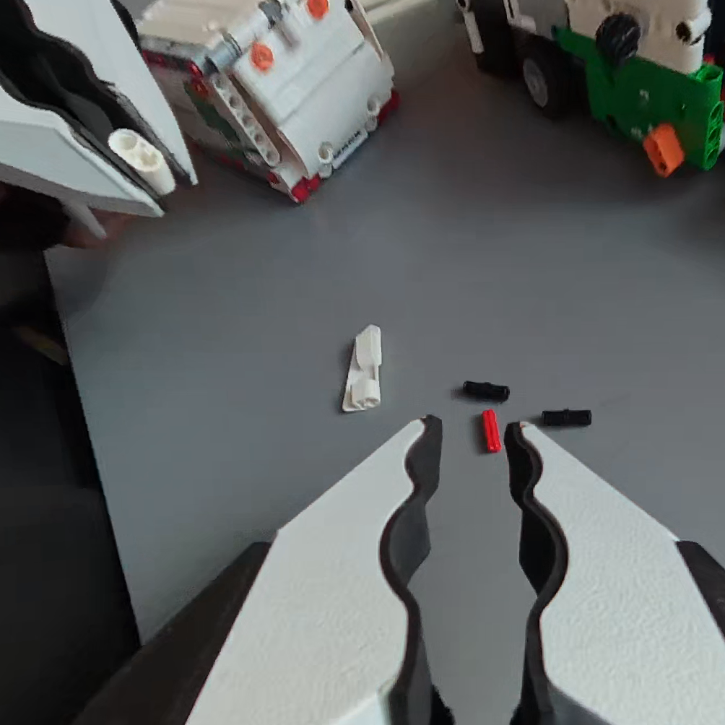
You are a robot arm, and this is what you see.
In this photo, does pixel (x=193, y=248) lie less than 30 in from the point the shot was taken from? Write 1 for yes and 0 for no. 1
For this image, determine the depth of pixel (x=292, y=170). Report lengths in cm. 29.9 cm
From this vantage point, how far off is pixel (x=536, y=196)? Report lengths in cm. 24.8 cm
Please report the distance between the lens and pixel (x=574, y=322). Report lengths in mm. 205 mm
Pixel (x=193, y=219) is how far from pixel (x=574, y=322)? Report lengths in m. 0.210 m
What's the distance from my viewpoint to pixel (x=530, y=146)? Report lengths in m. 0.266 m
